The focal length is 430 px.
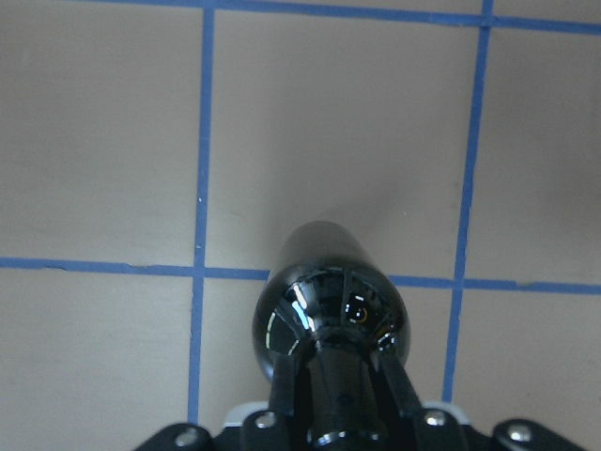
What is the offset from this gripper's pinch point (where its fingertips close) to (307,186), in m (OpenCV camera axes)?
(-0.009, -0.093, 0.236)

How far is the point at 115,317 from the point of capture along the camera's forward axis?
404mm

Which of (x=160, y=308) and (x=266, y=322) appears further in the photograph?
(x=160, y=308)

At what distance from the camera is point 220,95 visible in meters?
0.39

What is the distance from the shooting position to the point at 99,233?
39.7 cm

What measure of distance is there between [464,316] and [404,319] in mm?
239

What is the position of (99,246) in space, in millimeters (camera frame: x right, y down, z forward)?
(-188, 20, 398)

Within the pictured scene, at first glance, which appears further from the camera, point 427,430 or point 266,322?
point 266,322

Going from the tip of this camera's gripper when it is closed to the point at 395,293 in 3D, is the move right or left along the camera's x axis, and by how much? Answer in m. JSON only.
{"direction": "right", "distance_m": 0.031}

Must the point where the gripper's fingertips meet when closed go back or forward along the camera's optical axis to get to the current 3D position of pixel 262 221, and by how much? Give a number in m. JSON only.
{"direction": "forward", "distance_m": 0.238}

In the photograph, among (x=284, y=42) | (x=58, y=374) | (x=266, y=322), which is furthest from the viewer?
(x=58, y=374)

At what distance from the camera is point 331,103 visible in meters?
0.39

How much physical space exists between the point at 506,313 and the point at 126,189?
0.37 meters

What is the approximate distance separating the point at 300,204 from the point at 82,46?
23.7 centimetres

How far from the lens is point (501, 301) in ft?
1.34

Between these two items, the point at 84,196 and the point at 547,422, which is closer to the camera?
the point at 84,196

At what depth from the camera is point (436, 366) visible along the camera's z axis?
1.361ft

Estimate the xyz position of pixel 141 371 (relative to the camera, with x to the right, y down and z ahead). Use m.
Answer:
(-0.154, 0.139, 0.410)

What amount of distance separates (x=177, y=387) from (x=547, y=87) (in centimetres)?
44.0

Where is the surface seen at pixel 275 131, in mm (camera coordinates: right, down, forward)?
(-26, -84, 391)

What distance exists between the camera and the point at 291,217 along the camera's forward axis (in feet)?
1.31

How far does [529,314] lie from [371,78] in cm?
26.6

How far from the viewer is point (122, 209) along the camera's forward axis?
0.40 metres

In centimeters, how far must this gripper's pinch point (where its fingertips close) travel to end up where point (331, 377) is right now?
2.1

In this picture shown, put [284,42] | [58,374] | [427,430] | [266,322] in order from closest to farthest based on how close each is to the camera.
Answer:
[427,430] < [266,322] < [284,42] < [58,374]

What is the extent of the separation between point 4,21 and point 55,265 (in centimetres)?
22.0

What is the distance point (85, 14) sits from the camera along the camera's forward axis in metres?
0.38
